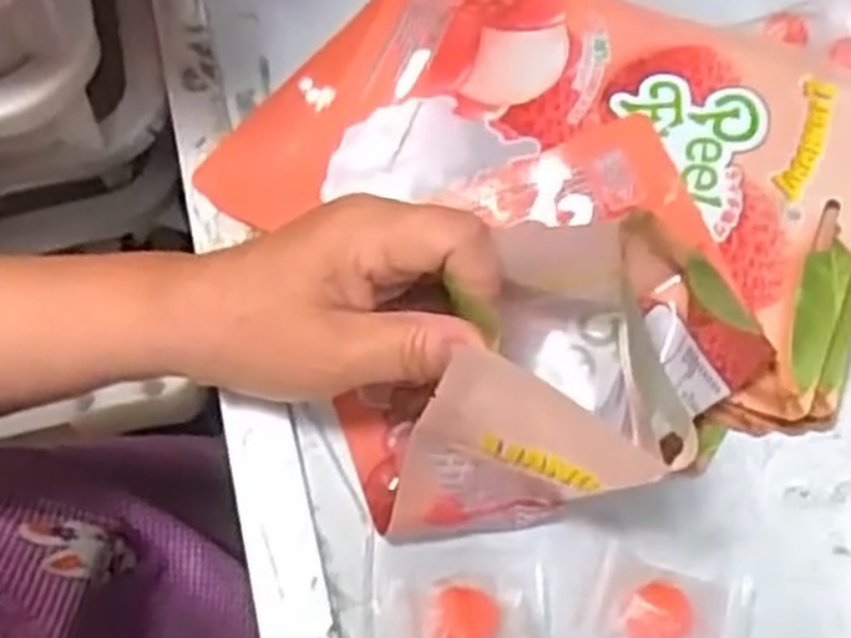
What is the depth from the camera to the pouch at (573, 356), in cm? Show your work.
Edge pixels: (342, 428), (743, 314)
Real size across the line of sight ≈ 13.5 cm
Size in pixels = √((743 − 342)² + (428 − 314)²) = 417 px
Focal length ≈ 1000 px
Depth = focal length × real size ÷ size in pixels = 1000 × 13.5 ÷ 417 = 32.4 cm
